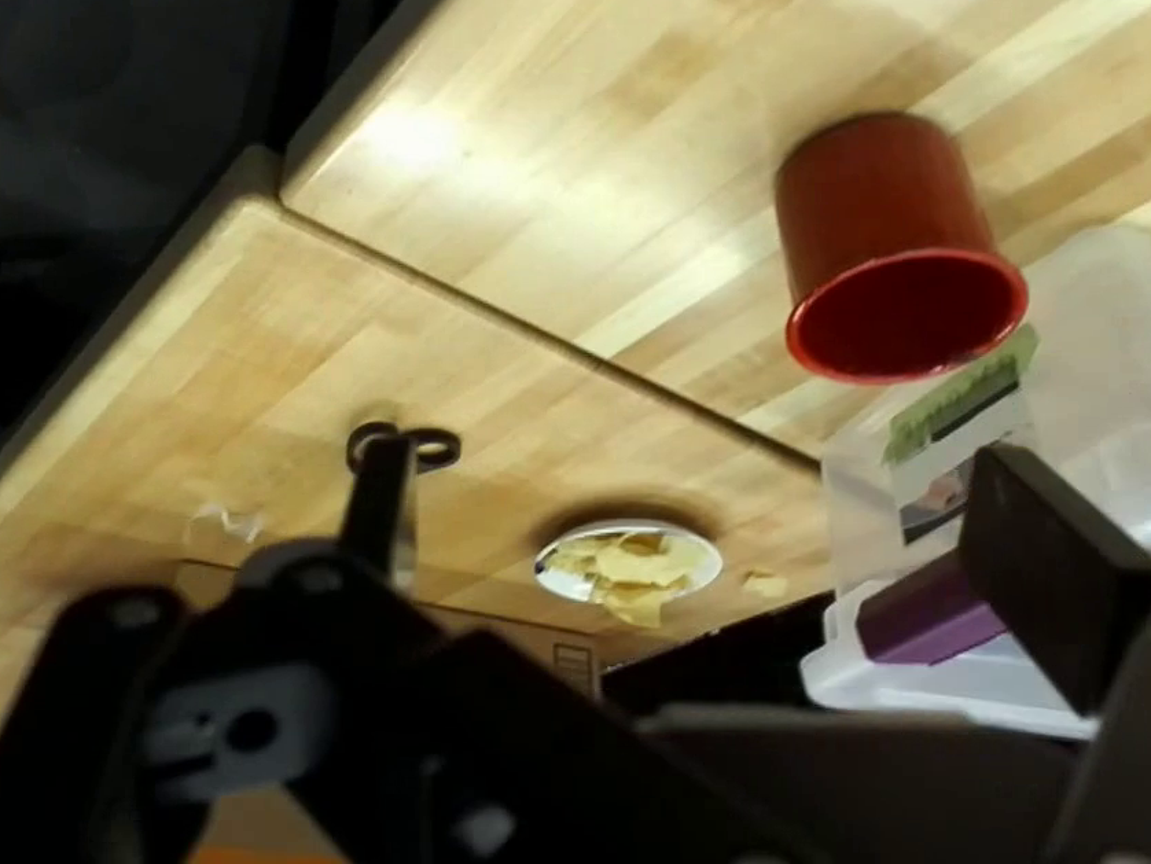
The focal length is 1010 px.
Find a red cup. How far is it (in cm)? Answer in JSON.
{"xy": [907, 289], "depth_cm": 44.3}
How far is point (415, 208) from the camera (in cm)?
46.0
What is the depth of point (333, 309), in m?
0.52
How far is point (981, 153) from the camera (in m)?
0.43
